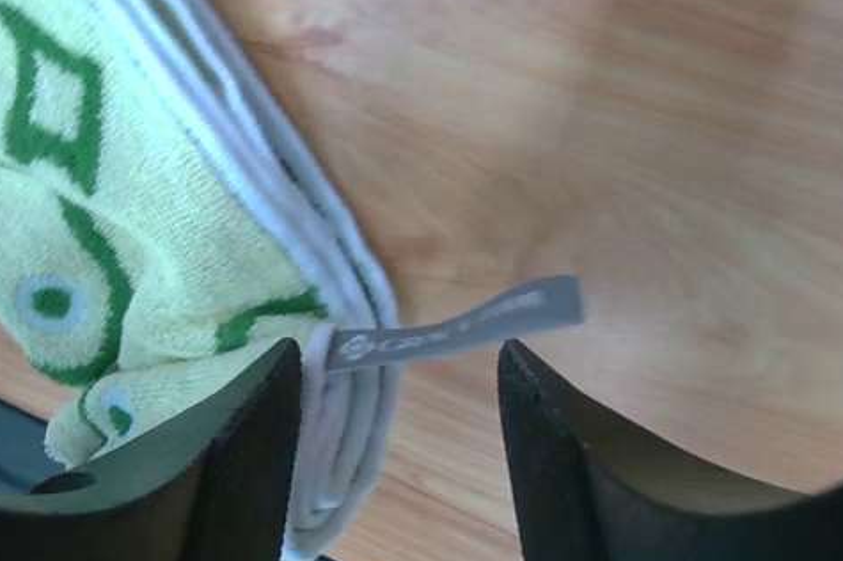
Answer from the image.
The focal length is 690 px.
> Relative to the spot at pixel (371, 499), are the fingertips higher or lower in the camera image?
The fingertips are higher in the camera image.
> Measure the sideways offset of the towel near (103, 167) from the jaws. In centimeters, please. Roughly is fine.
7 cm left or so.
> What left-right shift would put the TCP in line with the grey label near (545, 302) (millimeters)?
Approximately 33 mm right.
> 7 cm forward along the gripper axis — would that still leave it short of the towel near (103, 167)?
Nope
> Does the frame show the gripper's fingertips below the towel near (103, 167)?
Yep.
